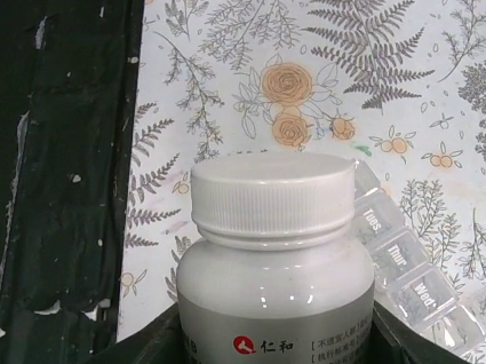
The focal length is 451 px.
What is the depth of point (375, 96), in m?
0.347
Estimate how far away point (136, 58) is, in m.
0.347
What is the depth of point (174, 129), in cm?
32.8
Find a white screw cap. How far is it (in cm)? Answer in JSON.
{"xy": [274, 203], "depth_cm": 9.1}
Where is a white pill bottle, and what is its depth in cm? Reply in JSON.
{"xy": [272, 347], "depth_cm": 9.6}
